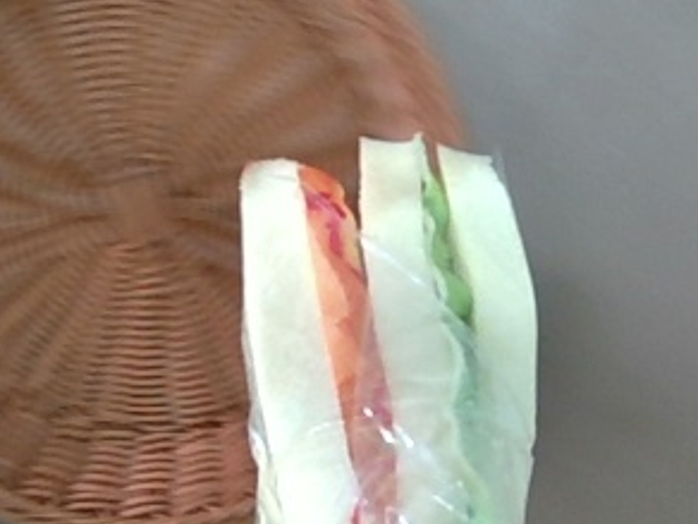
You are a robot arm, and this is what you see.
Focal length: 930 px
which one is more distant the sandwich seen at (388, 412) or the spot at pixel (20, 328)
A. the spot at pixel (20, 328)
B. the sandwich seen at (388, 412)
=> A.
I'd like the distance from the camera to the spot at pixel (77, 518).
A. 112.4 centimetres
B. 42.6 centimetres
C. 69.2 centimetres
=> B.
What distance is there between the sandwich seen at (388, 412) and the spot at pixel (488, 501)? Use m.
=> 0.018 metres
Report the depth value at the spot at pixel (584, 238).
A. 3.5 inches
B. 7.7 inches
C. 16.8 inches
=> C.
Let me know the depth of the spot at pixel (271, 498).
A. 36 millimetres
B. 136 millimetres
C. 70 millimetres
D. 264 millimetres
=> B.
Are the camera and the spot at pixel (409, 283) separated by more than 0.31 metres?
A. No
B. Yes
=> A.
